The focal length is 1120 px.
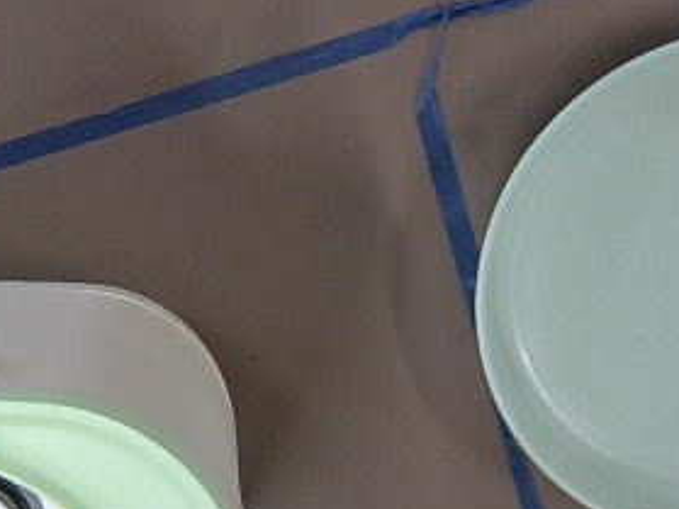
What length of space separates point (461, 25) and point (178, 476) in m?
0.212

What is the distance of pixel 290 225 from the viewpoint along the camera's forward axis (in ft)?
1.470

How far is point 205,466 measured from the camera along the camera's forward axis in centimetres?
34.0

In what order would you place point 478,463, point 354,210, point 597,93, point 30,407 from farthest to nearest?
point 478,463
point 354,210
point 597,93
point 30,407

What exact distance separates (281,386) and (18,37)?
0.575ft

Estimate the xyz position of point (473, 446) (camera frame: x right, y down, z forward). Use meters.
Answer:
(0.053, 0.077, 0.479)

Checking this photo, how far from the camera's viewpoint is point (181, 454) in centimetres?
31.7

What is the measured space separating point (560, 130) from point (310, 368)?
0.136 meters

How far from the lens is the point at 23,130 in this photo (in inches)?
16.87

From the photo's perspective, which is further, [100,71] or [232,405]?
[232,405]

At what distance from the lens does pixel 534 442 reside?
1.495 ft

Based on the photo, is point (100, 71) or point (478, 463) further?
point (478, 463)

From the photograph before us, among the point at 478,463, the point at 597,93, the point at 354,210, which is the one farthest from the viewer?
the point at 478,463

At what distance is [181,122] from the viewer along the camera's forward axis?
43.3 centimetres

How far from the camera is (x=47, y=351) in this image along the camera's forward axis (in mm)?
345

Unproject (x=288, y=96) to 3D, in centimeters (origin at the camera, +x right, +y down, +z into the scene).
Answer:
(-2.0, -6.1, 43.5)

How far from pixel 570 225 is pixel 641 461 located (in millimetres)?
101

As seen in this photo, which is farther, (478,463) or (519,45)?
(478,463)

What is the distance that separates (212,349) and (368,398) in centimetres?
6.6

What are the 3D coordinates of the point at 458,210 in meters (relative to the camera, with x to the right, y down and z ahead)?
(0.046, -0.018, 0.453)

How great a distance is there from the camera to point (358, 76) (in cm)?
43.5

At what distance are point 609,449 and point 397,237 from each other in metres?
0.117

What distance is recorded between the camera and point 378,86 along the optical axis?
43.7 centimetres
